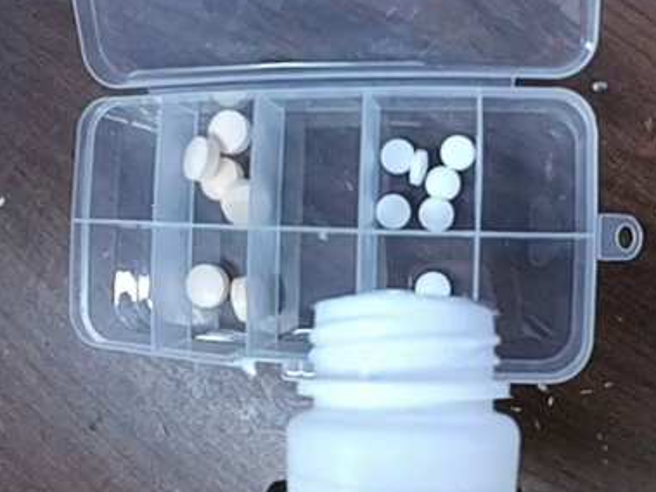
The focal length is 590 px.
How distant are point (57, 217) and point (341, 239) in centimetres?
9.0

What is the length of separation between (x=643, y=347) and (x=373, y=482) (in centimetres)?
9.6

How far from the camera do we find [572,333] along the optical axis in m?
0.123

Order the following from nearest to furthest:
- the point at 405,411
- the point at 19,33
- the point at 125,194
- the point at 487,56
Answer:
the point at 405,411
the point at 487,56
the point at 125,194
the point at 19,33

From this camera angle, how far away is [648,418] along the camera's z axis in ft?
0.420

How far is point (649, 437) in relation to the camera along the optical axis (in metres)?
0.128

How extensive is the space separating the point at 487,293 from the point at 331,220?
0.041 m

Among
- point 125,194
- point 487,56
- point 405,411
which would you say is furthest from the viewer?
point 125,194

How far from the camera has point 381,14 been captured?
140 mm

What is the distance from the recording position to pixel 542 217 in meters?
0.133

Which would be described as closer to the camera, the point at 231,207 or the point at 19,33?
the point at 231,207

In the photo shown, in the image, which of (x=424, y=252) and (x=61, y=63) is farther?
(x=61, y=63)

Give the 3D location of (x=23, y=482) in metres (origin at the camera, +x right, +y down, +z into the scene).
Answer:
(-0.105, 0.081, 0.173)

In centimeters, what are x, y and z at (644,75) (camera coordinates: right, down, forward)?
(7.8, -4.2, 12.7)

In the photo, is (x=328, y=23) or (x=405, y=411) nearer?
(x=405, y=411)

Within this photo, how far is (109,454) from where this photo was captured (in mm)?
163

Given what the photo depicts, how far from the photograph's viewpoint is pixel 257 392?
151mm

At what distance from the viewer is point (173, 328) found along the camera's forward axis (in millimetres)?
145

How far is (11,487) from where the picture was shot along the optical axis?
17.5 cm

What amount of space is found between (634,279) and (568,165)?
3.3 centimetres

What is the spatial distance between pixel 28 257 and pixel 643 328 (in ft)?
0.578

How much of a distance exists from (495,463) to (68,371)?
142 mm

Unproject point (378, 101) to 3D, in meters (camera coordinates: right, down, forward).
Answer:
(0.011, -0.033, 0.131)
